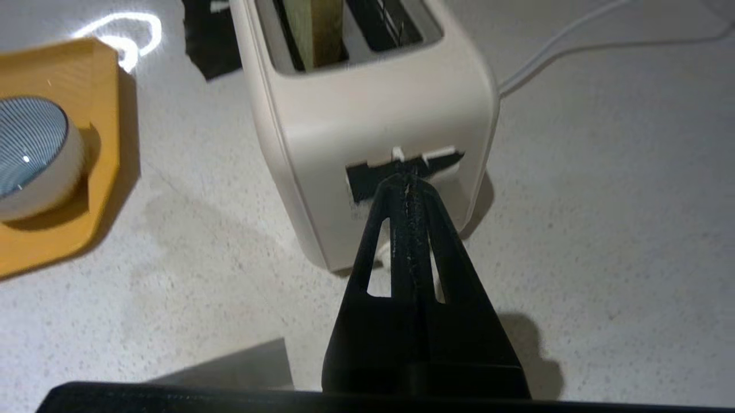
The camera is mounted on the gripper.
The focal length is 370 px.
Q: I want to know how far the point at (98, 63) is from the camera. Reply in plain English.
A: That's 415 mm.
Q: Report the depth value at the point at (682, 255). Reply in plain English.
A: Roughly 305 mm.
Q: From the camera, how far is the point at (607, 328)? Reply in plain English.
A: Depth: 279 mm.
Q: How far apart are the point at (679, 142) and the point at (98, 63) in real space, point to point? Reply in plain English.
A: That's roughly 622 mm.
Q: Which is farther away in this picture, the point at (95, 156) or the point at (201, 307)? Reply in plain English.
A: The point at (95, 156) lies farther out.
Q: Say the depth of the point at (541, 38). Reply in plain English.
A: Roughly 451 mm.
Q: What's the depth to the point at (679, 142)? Reply in plain English.
A: It's 367 mm away.
Q: distance the point at (541, 38) and the point at (607, 328)
Reply in plain English.
A: About 346 mm.
